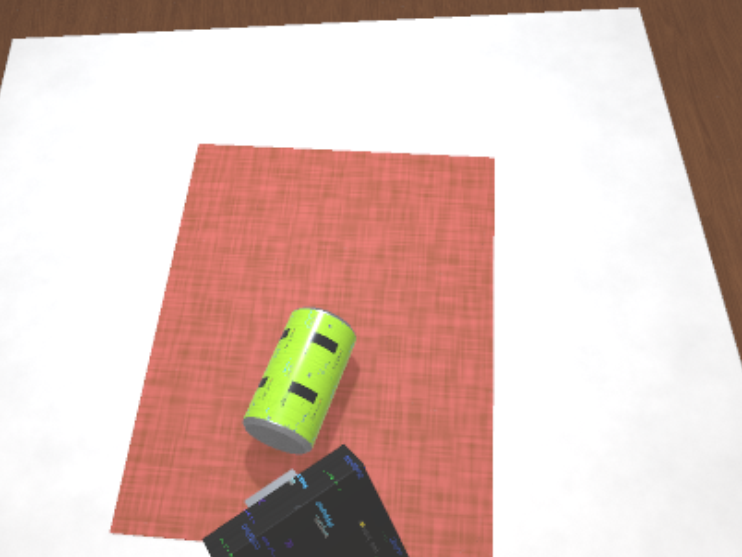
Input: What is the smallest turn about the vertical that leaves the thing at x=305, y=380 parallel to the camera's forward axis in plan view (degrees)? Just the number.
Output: 20
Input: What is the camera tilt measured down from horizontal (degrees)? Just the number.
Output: 59
